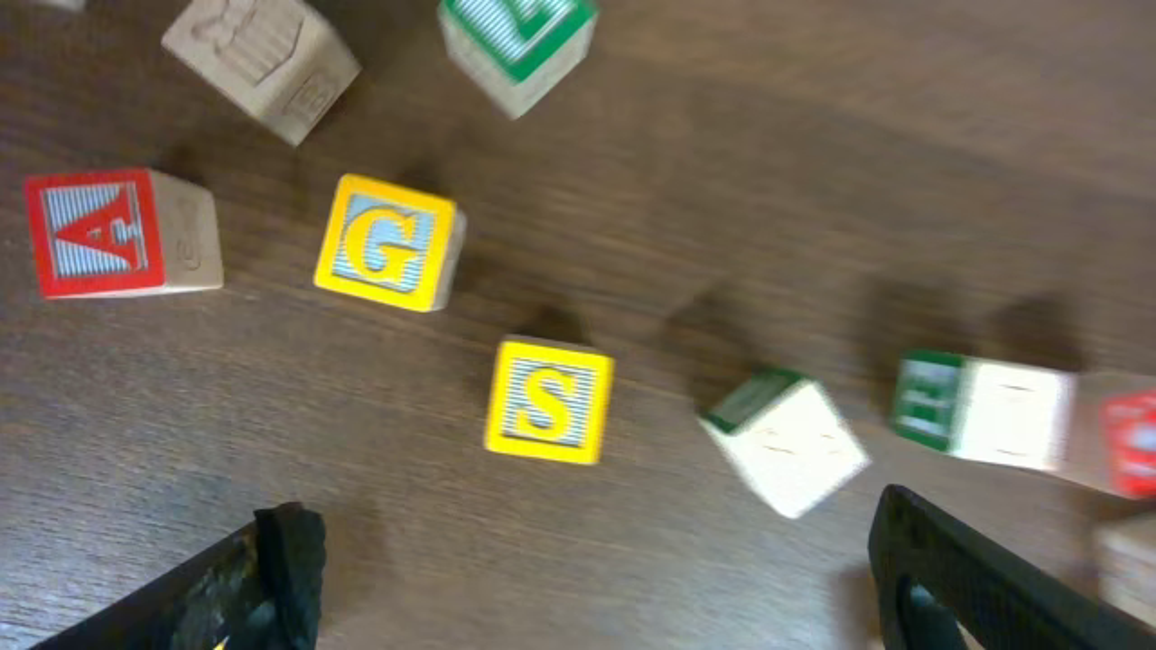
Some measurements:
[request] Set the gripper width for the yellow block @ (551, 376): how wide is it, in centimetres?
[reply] 3.2 centimetres
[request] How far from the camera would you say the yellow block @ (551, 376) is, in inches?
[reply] 6.3 inches
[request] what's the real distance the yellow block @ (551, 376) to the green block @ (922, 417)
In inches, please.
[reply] 4.9 inches
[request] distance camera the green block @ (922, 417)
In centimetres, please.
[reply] 19.0 centimetres
